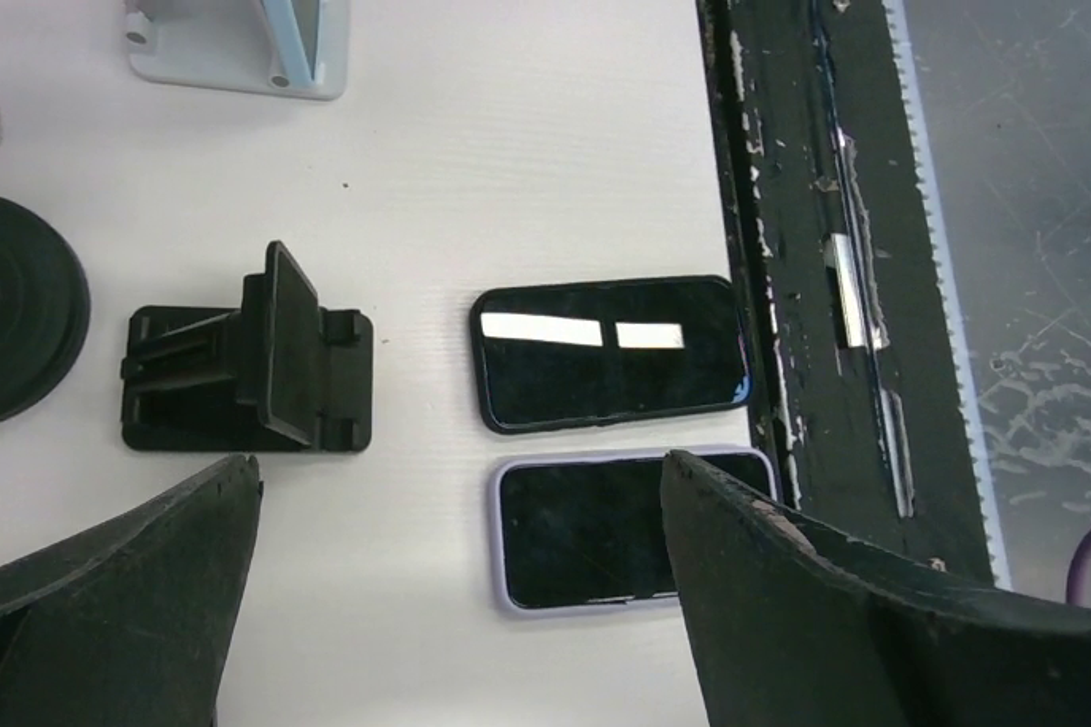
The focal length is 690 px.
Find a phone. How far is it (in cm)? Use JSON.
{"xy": [577, 507], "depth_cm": 33.9}
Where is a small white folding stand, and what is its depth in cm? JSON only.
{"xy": [226, 40], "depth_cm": 35.1}
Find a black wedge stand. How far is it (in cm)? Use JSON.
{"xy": [248, 380], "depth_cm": 24.3}
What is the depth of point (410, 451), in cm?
34.1
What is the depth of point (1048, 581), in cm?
38.6
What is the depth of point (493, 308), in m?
0.353
